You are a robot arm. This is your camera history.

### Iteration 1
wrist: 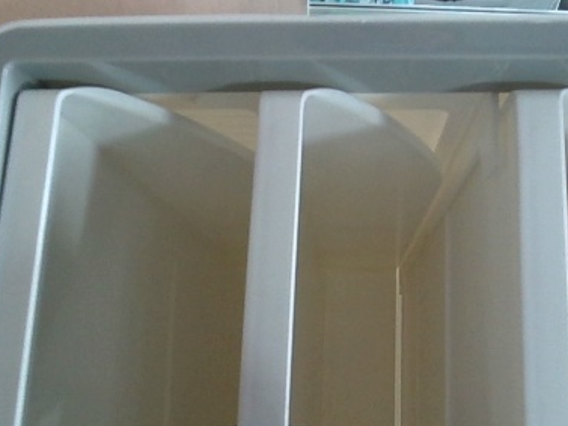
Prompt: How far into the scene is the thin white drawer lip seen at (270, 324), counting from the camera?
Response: Roughly 0.149 m from the viewpoint.

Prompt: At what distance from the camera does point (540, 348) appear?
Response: About 0.135 m.

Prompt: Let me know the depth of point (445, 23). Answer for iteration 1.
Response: Depth: 0.158 m.

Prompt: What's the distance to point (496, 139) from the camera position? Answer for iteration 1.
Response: Point (496, 139) sits about 0.169 m away.


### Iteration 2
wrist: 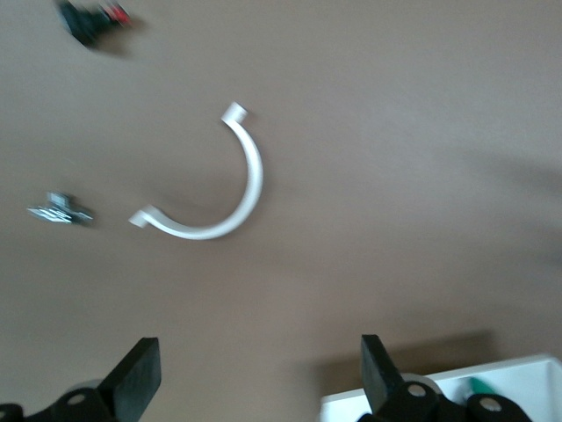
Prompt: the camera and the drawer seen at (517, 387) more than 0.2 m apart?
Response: yes

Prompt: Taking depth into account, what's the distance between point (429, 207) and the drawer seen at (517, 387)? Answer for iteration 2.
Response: It comes to 0.258 m.


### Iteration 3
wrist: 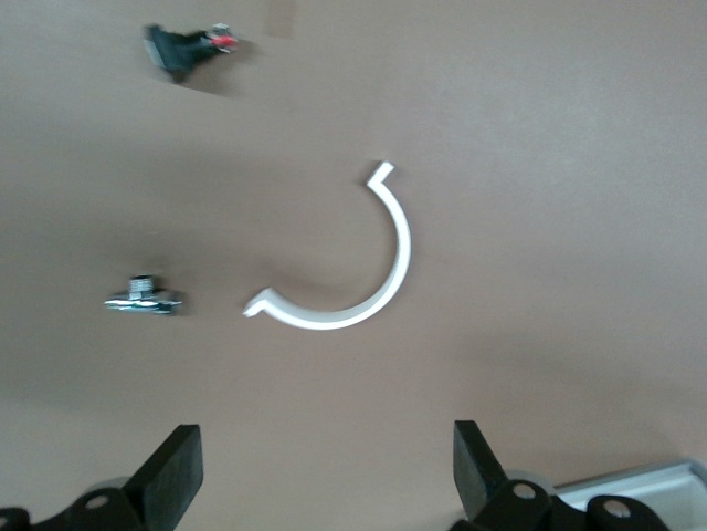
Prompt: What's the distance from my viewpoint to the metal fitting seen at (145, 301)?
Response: About 0.411 m.

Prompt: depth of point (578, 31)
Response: Somewhere near 0.366 m.

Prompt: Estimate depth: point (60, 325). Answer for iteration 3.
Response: About 0.431 m from the camera.

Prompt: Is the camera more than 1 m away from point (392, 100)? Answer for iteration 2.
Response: no

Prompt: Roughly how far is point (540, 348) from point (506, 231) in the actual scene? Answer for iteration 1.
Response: Around 0.034 m.

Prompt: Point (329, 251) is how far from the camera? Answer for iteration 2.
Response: That's 0.437 m.

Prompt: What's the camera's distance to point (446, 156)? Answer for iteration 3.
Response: Roughly 0.394 m from the viewpoint.

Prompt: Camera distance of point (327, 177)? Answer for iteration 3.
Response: About 0.396 m from the camera.

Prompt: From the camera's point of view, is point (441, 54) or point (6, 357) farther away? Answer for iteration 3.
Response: The farther one is point (6, 357).

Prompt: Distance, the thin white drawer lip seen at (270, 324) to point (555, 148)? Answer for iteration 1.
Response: Approximately 0.087 m.

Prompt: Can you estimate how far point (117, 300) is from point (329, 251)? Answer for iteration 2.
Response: Looks like 0.296 m.

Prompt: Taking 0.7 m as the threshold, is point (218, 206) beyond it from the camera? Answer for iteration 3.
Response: no

